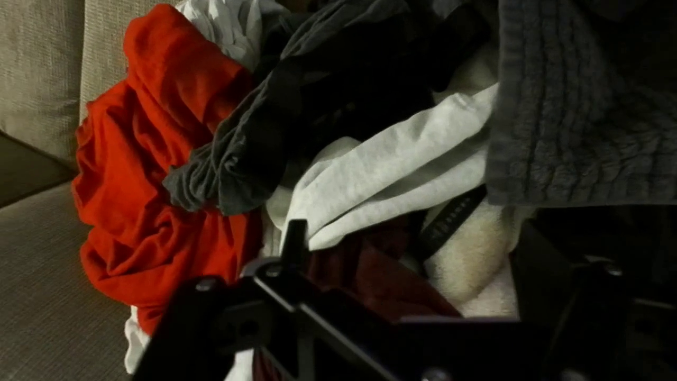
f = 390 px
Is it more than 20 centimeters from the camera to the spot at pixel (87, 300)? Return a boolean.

True

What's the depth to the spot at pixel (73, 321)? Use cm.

48.7 centimeters.

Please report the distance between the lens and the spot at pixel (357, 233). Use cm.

25.7 centimeters.

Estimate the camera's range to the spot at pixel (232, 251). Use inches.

14.9 inches.

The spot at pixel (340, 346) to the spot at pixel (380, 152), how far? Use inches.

7.2 inches.

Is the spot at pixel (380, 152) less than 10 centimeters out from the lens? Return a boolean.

False

